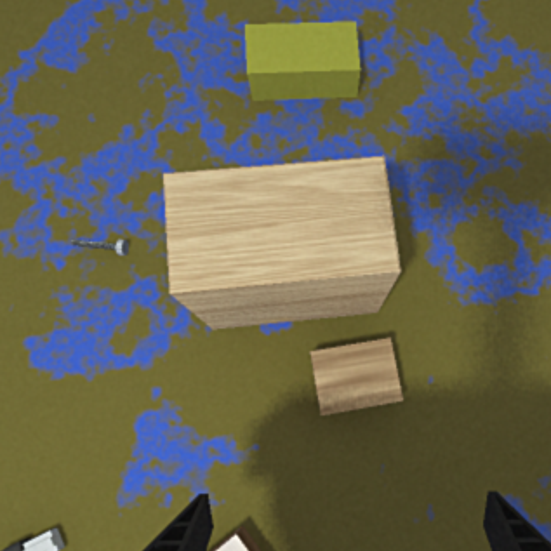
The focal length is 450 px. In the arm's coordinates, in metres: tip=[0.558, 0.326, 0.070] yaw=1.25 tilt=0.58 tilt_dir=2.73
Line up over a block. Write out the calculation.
Block: at (355, 376)
Where the gripper would land: (336, 472)
Offset right in the picture ≈ 0.010 m
Offset up in the picture ≈ 0.054 m
Picture right, in the arm's axes = (cos(yaw), sin(yaw)) = (cos(1.25), sin(1.25)) = (0.315, 0.949)
Picture up, in the arm's axes = (-sin(yaw), cos(yaw)) = (-0.949, 0.315)
Move = offset right × picture right + offset up × picture up = 0.010 × (0.315, 0.949) + 0.054 × (-0.949, 0.315) = (-0.048, 0.027) m
Target = tip + move = (0.558, 0.326) + (-0.048, 0.027) = (0.510, 0.353) m
Distance to move = √((-0.048)² + 0.027²) = 0.055 m
Already lined up (within 0.02 m)? 0.055 ≥ 0.02, so no
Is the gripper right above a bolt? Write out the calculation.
Bolt: at (117, 245)
Where the gripper would land: (336, 472)
Offset right in the picture ≈ -0.129 m
Offset up in the picture ≈ 0.132 m
Picture right, in the arm's axes = (cos(yaw), sin(yaw)) = (cos(1.25), sin(1.25)) = (0.315, 0.949)
Picture up, in the arm's axes = (-sin(yaw), cos(yaw)) = (-0.949, 0.315)
Move = offset right × picture right + offset up × picture up = -0.129 × (0.315, 0.949) + 0.132 × (-0.949, 0.315) = (-0.166, -0.081) m
Target = tip + move = (0.558, 0.326) + (-0.166, -0.081) = (0.392, 0.245) m
Distance to move = √((-0.166)² + (-0.081)²) = 0.185 m
Lined up (within 0.02 m)? 0.185 ≥ 0.02, so no
